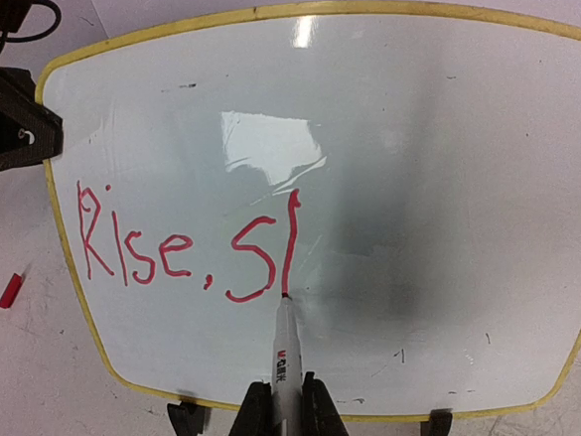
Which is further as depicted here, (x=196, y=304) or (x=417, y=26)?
(x=196, y=304)

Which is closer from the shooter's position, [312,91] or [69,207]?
[312,91]

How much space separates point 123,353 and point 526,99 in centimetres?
25.0

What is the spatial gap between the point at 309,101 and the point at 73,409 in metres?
0.287

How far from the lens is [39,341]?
24.9 cm

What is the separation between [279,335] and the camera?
12.0 centimetres

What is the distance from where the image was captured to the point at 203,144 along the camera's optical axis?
135 millimetres

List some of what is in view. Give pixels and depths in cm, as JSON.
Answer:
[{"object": "white marker", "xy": [286, 359], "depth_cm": 10.4}]

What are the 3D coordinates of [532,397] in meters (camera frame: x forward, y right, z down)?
(0.153, 0.149, 0.108)

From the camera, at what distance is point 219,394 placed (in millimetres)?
183

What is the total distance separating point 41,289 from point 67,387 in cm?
11.3

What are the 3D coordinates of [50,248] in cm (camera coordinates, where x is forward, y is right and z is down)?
(31.0, -26.2, 3.2)

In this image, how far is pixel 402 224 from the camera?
0.133 m

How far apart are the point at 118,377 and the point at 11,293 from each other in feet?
0.645

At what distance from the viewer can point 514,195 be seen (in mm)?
121

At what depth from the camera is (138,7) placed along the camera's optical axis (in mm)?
582

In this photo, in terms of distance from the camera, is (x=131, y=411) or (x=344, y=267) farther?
(x=131, y=411)

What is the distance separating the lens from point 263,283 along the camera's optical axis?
15.2 centimetres
